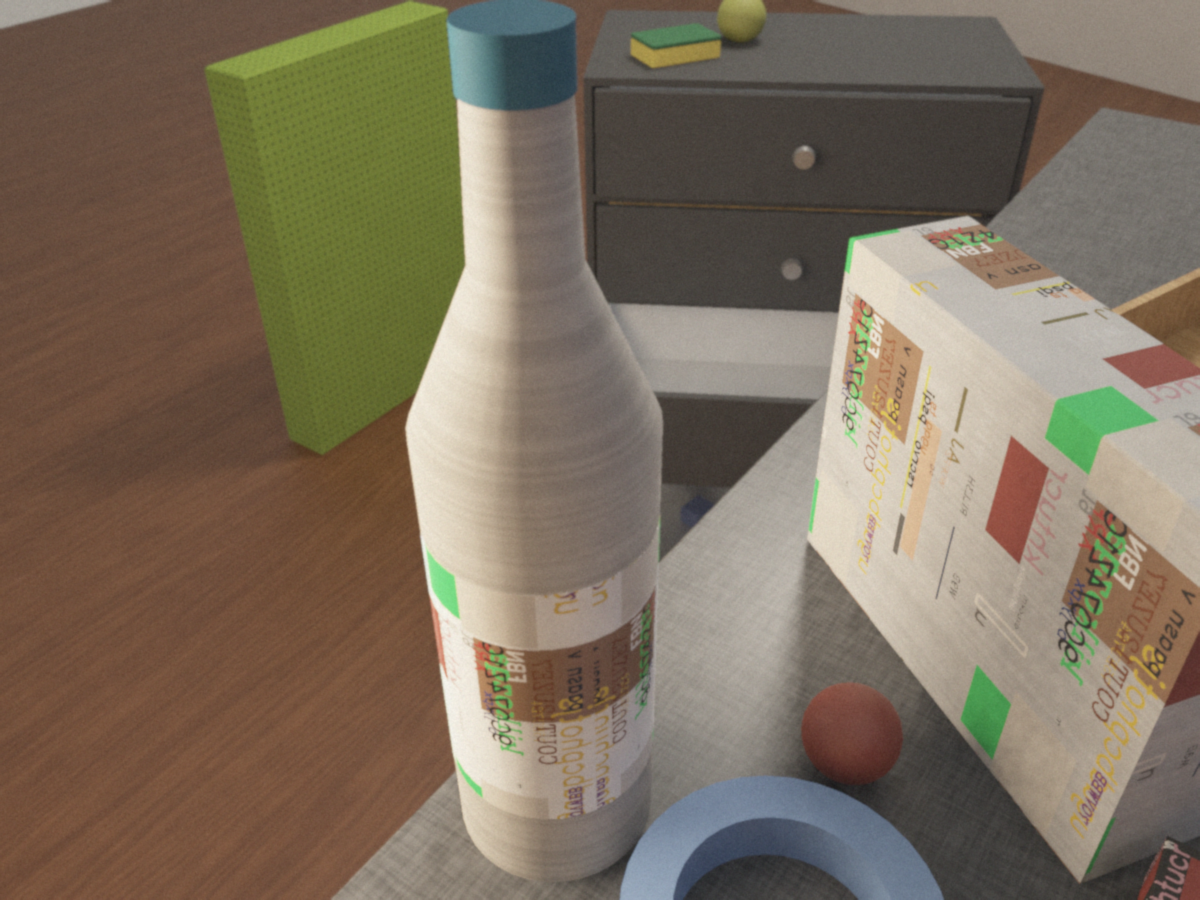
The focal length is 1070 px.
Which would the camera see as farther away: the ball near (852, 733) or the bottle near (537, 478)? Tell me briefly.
The ball is farther.
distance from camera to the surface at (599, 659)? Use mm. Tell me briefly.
It's about 333 millimetres away.
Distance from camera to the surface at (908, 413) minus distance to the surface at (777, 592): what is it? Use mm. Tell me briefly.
Approximately -85 millimetres.
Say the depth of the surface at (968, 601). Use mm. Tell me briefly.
424 millimetres from the camera.
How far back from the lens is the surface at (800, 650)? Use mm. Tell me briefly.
About 490 millimetres.
